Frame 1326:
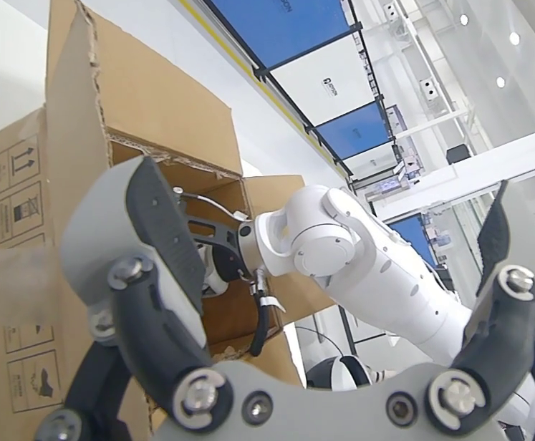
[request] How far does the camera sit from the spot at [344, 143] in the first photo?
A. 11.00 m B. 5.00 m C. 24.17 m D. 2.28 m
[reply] B. 5.00 m
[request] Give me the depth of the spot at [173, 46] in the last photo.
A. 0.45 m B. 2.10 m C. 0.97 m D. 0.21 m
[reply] B. 2.10 m
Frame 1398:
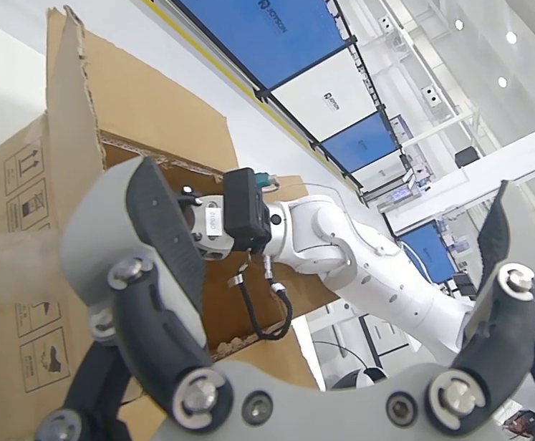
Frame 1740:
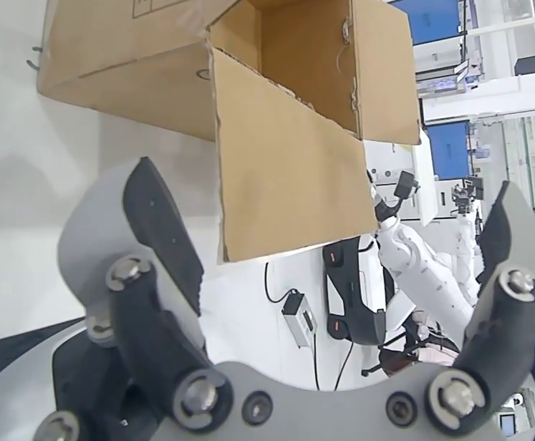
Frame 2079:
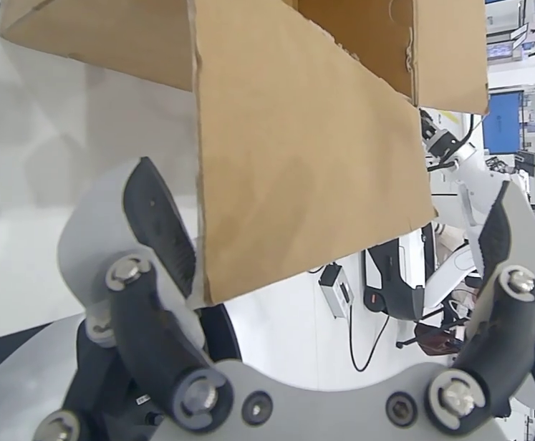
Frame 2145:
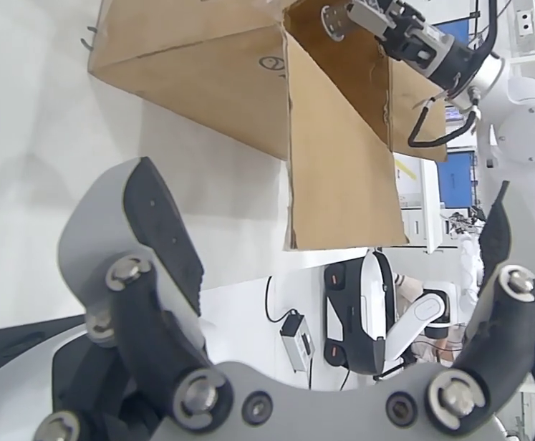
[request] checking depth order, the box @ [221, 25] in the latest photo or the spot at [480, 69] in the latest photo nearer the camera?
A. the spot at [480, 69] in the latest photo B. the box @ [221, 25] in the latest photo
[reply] B. the box @ [221, 25] in the latest photo
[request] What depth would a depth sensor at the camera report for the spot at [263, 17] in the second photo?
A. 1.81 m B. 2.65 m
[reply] B. 2.65 m
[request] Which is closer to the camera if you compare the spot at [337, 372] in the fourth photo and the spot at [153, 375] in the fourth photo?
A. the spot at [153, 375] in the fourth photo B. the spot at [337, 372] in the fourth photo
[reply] A. the spot at [153, 375] in the fourth photo
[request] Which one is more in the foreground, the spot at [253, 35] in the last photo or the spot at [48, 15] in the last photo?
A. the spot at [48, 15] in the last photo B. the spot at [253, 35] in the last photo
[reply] B. the spot at [253, 35] in the last photo
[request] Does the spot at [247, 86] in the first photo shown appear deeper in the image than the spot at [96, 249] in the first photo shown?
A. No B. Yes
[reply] B. Yes
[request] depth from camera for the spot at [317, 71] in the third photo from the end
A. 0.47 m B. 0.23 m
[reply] A. 0.47 m
